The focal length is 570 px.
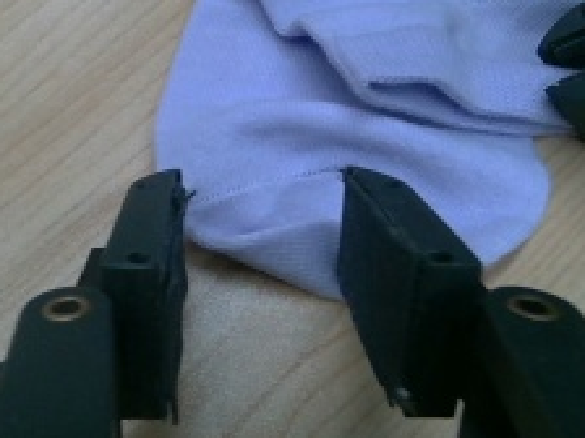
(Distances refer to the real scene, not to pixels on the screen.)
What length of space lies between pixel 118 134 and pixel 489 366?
88 millimetres

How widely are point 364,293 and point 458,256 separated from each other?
19 mm

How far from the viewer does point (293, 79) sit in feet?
0.38

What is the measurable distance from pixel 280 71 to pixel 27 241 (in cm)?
6.2

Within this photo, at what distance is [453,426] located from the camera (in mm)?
106

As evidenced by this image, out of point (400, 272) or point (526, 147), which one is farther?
point (526, 147)

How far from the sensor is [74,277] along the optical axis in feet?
0.35

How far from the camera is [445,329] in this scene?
0.07 m

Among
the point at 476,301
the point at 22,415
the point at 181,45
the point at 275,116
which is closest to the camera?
the point at 22,415

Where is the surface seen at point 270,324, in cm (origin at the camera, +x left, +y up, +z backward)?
(0.5, -2.0, -11.0)

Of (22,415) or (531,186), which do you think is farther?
(531,186)

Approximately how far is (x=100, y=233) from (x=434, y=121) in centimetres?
6.8

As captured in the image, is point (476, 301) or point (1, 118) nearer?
point (476, 301)

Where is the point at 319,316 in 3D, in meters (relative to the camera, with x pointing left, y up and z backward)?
(-0.005, -0.018, -0.109)

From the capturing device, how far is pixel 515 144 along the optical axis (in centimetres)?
11.7

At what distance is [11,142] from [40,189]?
0.046 feet

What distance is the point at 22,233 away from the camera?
109 mm

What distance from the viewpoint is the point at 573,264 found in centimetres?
12.6

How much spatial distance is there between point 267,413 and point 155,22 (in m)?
0.10

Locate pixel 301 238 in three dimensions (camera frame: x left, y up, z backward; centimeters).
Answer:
(-0.1, -0.3, -9.5)

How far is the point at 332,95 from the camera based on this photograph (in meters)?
0.11

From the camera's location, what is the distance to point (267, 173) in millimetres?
100

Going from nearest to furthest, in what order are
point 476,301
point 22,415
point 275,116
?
point 22,415 < point 476,301 < point 275,116
